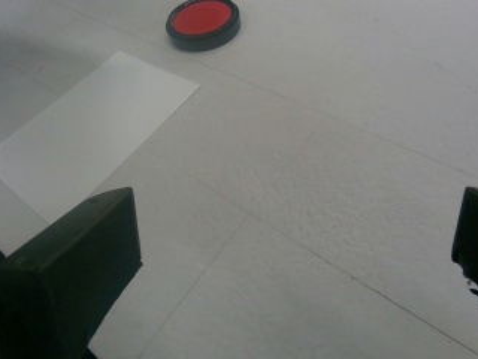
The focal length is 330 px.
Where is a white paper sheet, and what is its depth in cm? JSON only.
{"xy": [57, 157], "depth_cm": 24.1}
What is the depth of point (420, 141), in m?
0.210
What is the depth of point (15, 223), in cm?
21.4
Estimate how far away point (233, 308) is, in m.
0.169
